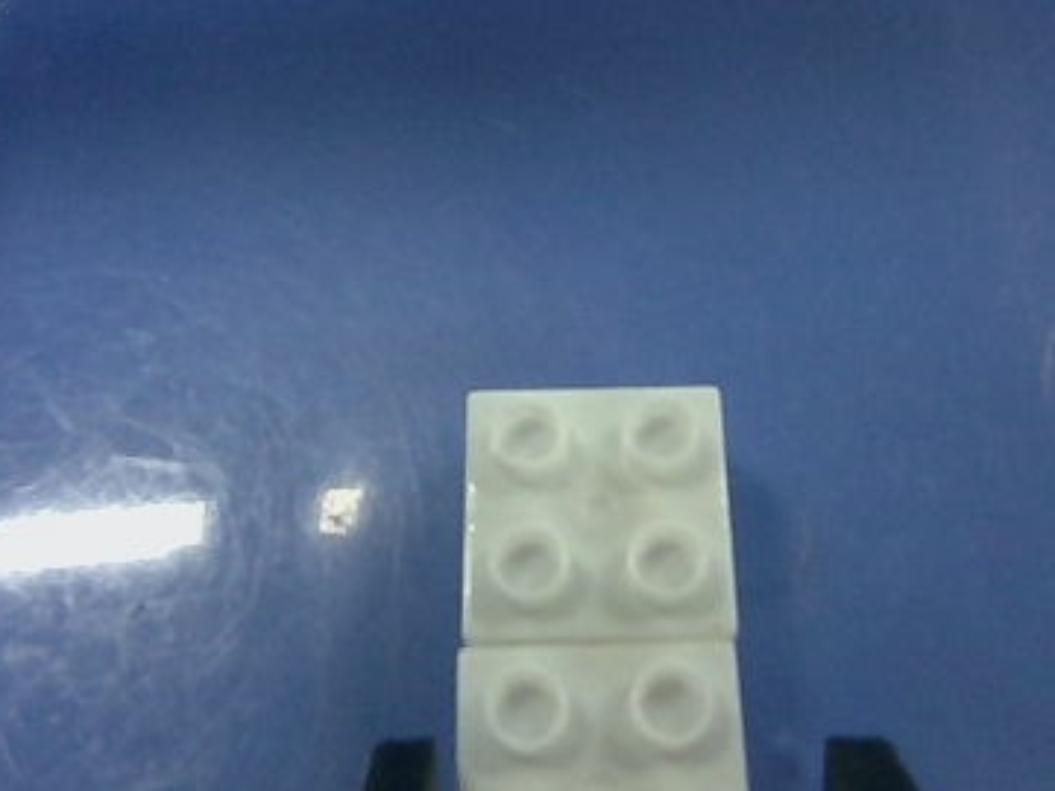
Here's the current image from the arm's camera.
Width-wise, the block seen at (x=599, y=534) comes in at 1.2 inches.
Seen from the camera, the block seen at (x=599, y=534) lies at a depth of 6.4 inches.
